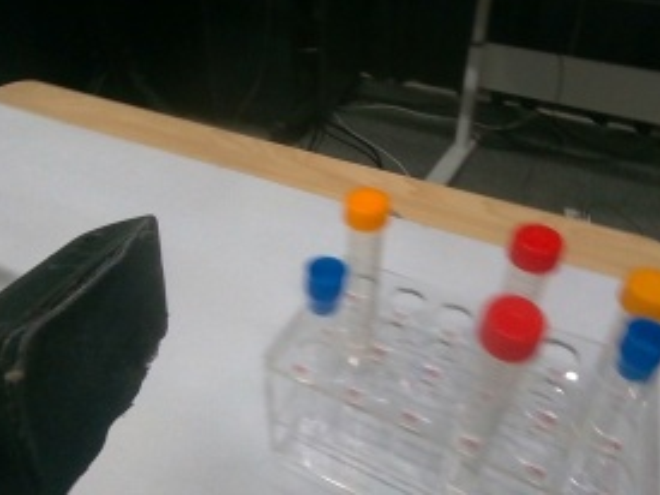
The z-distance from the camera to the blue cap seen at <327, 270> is 20 cm.
